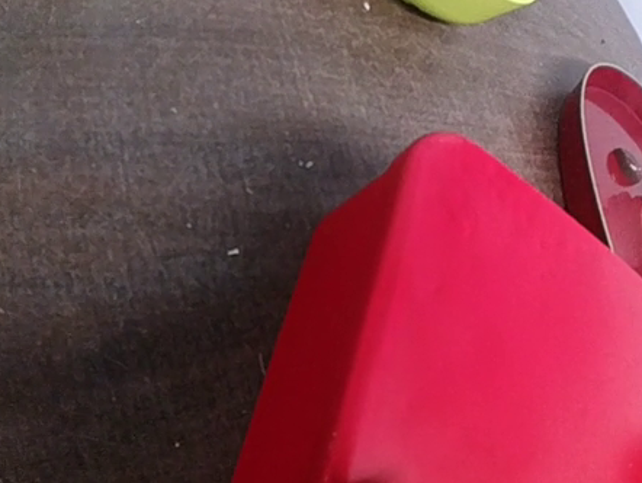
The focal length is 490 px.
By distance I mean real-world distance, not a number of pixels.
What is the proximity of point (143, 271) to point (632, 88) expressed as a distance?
16.93 inches

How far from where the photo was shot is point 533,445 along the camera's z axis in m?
0.11

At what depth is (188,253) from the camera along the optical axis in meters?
0.15

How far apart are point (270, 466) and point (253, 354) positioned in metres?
0.05

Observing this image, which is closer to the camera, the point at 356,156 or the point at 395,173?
the point at 395,173

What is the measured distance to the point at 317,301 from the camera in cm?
13.1

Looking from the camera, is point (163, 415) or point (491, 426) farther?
point (163, 415)

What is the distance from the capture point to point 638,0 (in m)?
0.57

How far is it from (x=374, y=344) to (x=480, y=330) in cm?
3.2

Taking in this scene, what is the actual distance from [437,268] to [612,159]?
299 mm

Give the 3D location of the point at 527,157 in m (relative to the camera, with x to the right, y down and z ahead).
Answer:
(0.121, -0.050, 0.267)

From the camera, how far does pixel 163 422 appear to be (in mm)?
132

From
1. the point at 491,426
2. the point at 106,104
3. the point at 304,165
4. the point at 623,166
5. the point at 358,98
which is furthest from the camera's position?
the point at 623,166

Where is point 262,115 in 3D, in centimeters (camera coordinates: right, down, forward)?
(-2.3, -4.9, 18.4)

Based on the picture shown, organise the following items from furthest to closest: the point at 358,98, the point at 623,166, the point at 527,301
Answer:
the point at 623,166 > the point at 358,98 > the point at 527,301

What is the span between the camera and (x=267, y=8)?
0.673 feet

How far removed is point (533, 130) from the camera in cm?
28.2

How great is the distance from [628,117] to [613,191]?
125 mm

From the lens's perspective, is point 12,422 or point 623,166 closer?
point 12,422

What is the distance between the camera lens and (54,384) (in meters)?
0.12

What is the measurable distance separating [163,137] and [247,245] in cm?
4.8

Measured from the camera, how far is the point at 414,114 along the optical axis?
0.23m

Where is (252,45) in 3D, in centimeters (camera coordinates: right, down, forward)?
(-2.9, -8.2, 19.3)
